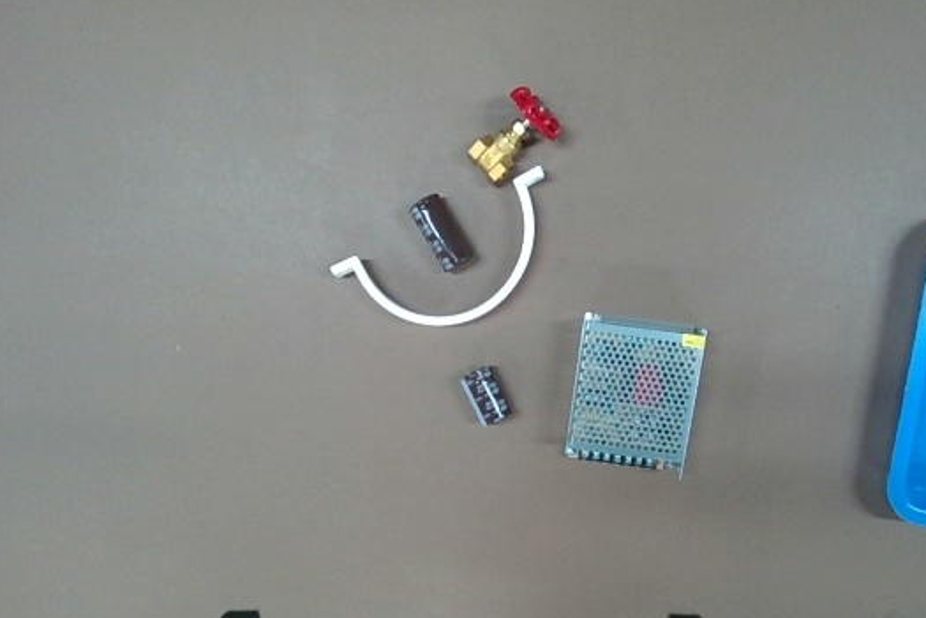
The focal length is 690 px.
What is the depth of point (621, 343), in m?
0.567
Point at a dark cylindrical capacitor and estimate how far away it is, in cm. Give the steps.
Pixel: (448, 242)
Edge pixels: (421, 198), (461, 265)
Size in pixels = √((461 − 421)² + (265 − 198)²) = 78 px
Real size ≈ 6.4 cm
Depth = focal length × real size ÷ size in pixels = 690 × 6.4 ÷ 78 = 56.6 cm
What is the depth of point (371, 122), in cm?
58.3
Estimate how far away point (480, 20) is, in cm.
56.5
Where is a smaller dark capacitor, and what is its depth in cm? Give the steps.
Pixel: (478, 384)
Edge pixels: (475, 372), (499, 420)
Size in pixels = √((499 − 475)² + (420 − 372)²) = 54 px
Real size ≈ 4.8 cm
Depth = focal length × real size ÷ size in pixels = 690 × 4.8 ÷ 54 = 61.3 cm
